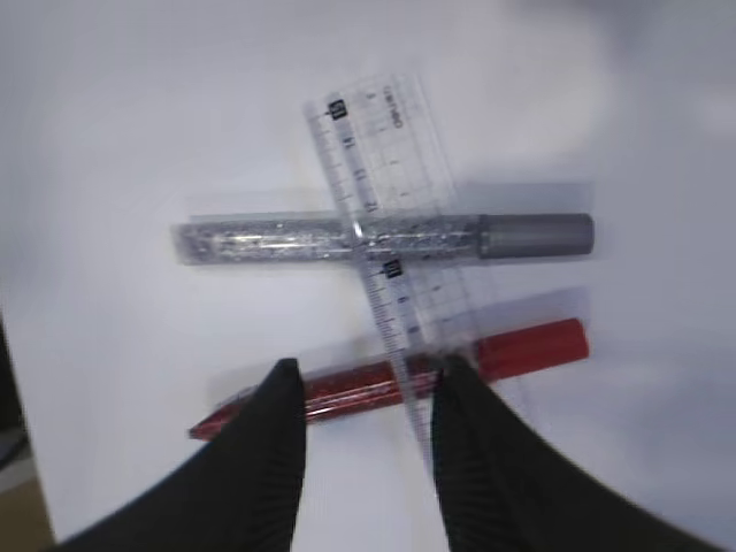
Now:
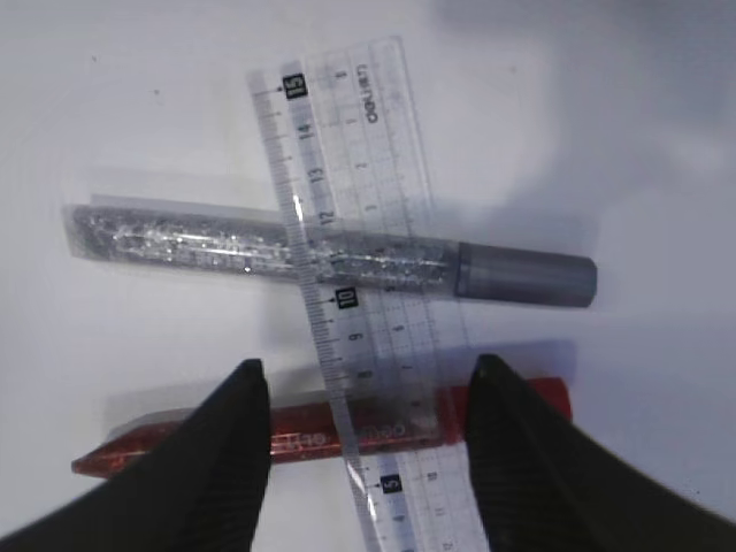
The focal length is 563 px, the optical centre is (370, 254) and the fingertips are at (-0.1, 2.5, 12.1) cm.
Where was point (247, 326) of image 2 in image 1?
[320, 301]
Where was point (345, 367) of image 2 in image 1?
[398, 325]
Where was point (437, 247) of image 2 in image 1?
[461, 220]
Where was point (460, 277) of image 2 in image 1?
[482, 242]
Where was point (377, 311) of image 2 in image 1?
[418, 276]
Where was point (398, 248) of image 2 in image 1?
[429, 225]
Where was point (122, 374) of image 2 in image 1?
[222, 356]
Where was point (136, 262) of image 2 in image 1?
[230, 262]
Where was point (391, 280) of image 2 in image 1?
[427, 250]
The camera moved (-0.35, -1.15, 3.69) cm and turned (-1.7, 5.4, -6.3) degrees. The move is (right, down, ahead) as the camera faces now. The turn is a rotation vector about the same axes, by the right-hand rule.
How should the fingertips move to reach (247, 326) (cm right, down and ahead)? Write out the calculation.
In image 1: (320, 301)
Lens distortion: small
Corrected for the turn = (320, 301) rotated by (1.7, -5.4, 6.3) degrees = (262, 276)
Shift in y = 276 - 326 = -50 px
Pixels from centre = 276 - 254 = 22 px
Depth = (focal length · move down - pixels from centre · move ahead) / shift = (563 · (-1.15) - 22 · 3.69) / (-50) = (-647.45 - 81.18) / (-50) = -728.63 / (-50) = 14.6 cm
Right of the camera = (x - centre x) · depth / focal length = (247 - 370) · 14.6 / 563 = -3.2 cm
Down from the camera = (y - centre y) · depth / focal length = (326 - 254) · 14.6 / 563 = 1.9 cm
From the fingertips = (right, down, depth) - fingertips = (-3.2, 1.9, 14.6) - (-0.1, 2.5, 12.1) = (-3.1, -0.6, 2.5) cm
Between the fingers? no
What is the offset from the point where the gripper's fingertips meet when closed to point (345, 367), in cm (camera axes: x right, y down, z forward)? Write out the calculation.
In image 1: (398, 325)
Lens distortion: small
Corrected for the turn = (398, 325) rotated by (1.7, -5.4, 6.3) degrees = (338, 308)
Shift in y = 308 - 367 = -59 px
Pixels from centre = 308 - 254 = 54 px
Depth = (focal length · move down - pixels from centre · move ahead) / shift = (563 · (-1.15) - 54 · 3.69) / (-59) = (-647.45 - 199.26) / (-59) = -846.71 / (-59) = 14.4 cm
Right of the camera = (x - centre x) · depth / focal length = (345 - 370) · 14.4 / 563 = -0.6 cm
Down from the camera = (y - centre y) · depth / focal length = (367 - 254) · 14.4 / 563 = 2.9 cm
From the fingertips = (right, down, depth) - fingertips = (-0.6, 2.9, 14.4) - (-0.1, 2.5, 12.1) = (-0.5, 0.4, 2.3) cm
Between the fingers? no
